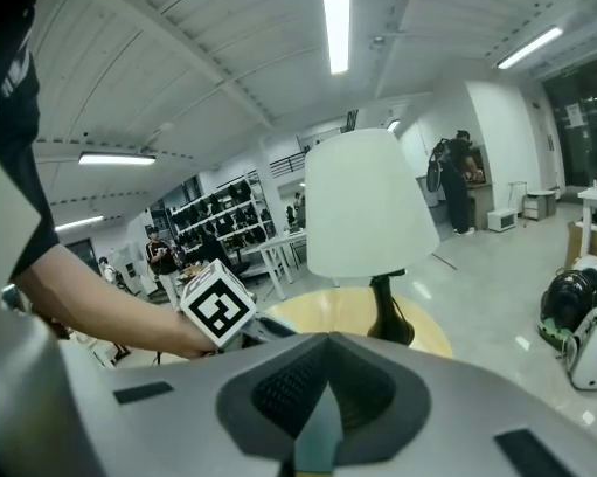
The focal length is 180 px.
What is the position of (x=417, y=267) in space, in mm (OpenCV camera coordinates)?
(1430, 345, 1815)

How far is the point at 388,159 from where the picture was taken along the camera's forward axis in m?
0.185

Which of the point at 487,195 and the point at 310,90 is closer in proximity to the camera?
the point at 487,195

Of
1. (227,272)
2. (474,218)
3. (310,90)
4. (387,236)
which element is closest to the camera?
(387,236)

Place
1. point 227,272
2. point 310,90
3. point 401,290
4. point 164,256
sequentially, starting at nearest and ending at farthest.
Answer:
1. point 227,272
2. point 401,290
3. point 310,90
4. point 164,256

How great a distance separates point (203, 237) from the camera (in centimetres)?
321.6

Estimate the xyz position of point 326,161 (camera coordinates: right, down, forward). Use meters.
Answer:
(0.034, -0.098, 0.213)

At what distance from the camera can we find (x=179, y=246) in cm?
366.5

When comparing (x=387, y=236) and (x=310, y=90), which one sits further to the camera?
(x=310, y=90)

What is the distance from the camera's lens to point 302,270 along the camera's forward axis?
3.154 m

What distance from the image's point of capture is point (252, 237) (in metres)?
3.329

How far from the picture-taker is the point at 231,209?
323.1 centimetres

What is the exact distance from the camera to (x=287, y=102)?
2742mm

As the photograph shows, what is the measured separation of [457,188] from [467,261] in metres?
1.145

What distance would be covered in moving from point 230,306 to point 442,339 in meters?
0.364

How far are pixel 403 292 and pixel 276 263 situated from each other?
231.7 centimetres

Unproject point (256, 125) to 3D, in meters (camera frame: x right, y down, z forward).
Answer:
(-0.906, -2.273, 3.279)

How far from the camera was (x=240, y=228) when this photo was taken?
10.928ft

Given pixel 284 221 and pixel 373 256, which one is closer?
pixel 373 256

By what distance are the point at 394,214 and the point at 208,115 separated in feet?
11.118

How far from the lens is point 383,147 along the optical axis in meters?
0.187

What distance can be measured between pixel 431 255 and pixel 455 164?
4.530 feet

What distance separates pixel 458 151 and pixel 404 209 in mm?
2969
